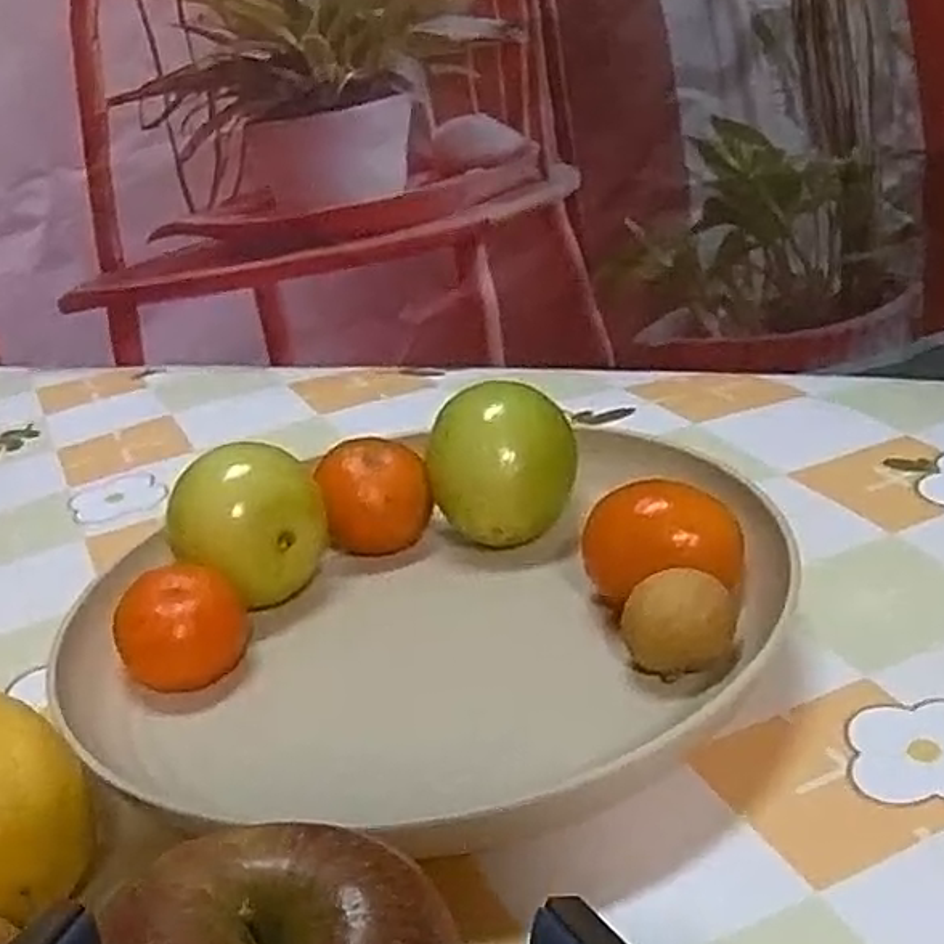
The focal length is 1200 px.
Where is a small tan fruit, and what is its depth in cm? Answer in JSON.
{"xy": [675, 625], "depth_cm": 27.9}
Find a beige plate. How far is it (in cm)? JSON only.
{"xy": [443, 697], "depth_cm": 30.7}
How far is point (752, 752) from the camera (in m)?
0.27
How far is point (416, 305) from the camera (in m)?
1.02
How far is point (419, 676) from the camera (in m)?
0.32
